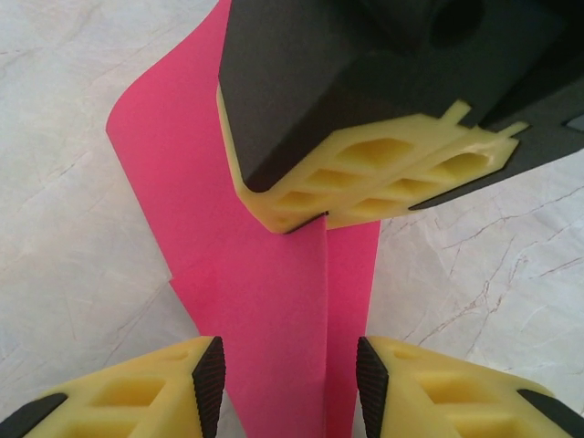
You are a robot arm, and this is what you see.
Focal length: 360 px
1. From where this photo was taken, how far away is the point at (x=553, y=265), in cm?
Depth: 12.7 centimetres.
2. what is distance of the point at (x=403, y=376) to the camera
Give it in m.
About 0.068 metres.
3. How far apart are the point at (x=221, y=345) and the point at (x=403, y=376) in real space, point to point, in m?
0.045 metres or so.
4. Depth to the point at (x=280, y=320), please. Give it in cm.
Approximately 11.2 centimetres.
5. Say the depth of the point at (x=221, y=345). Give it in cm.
9.0 centimetres from the camera.
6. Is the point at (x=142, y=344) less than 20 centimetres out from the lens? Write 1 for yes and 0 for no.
1
